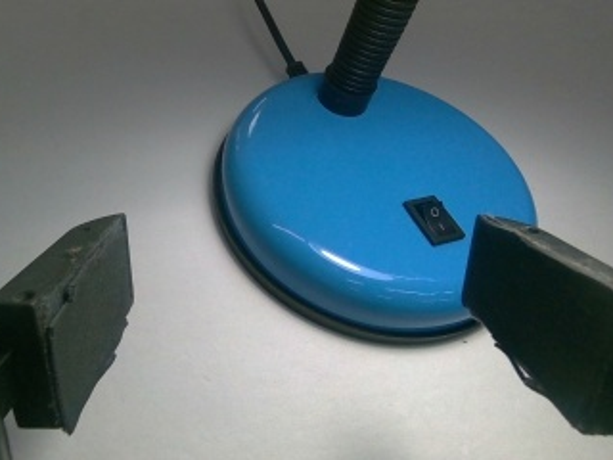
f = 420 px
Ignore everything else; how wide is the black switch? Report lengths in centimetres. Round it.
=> 2 centimeters
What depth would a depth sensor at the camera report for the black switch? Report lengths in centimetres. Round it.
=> 15 centimeters
